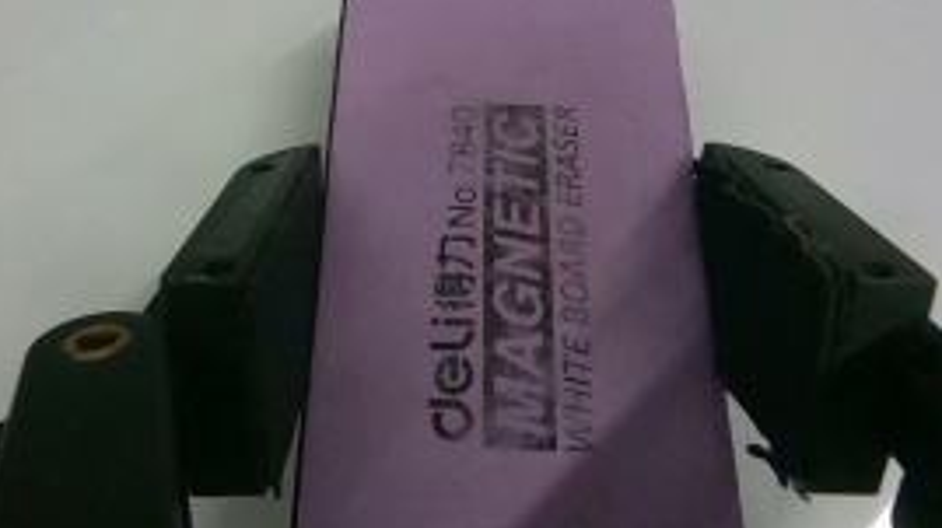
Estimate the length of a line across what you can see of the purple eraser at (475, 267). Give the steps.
Actual span: about 4.2 cm
Edges: (323, 267), (698, 267)
Span in pixels = 698 - 323 = 375 px
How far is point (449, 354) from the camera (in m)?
0.080
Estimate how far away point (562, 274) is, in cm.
8.4
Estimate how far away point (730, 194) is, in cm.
8.2
